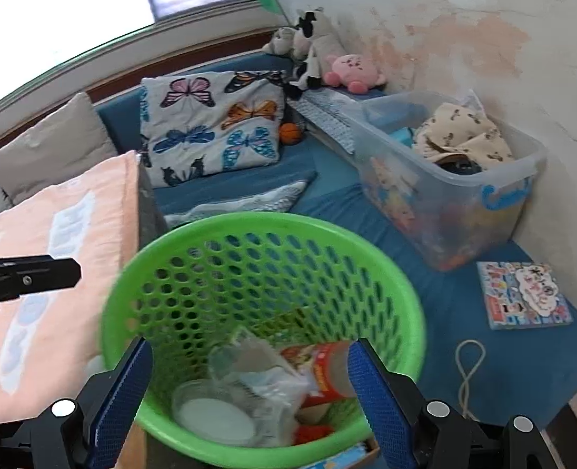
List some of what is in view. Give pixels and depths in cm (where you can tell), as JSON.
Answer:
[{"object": "green basket", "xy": [163, 437], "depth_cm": 15.5}, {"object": "clear lid", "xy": [214, 416]}]

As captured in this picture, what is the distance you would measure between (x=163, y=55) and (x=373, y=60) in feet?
4.276

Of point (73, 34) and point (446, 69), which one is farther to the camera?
point (73, 34)

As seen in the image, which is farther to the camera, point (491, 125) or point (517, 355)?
point (491, 125)

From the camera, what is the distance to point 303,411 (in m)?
0.326

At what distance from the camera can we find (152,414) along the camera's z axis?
0.538 feet

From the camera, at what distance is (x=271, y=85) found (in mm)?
1216

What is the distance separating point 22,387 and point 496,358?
674 millimetres

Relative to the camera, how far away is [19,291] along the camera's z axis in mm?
126

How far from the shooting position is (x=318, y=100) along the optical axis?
44.06 inches

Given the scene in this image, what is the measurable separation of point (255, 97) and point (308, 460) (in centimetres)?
125.1

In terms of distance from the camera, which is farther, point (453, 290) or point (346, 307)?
point (453, 290)

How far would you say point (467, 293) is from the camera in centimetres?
57.1

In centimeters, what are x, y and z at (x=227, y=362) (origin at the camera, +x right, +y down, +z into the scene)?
(-6.7, 14.3, 33.9)

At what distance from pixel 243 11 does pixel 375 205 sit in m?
1.648

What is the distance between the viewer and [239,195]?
99.2cm

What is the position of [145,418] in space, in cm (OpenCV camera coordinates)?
(-8.6, 11.3, 16.2)

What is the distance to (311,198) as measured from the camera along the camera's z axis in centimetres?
91.9
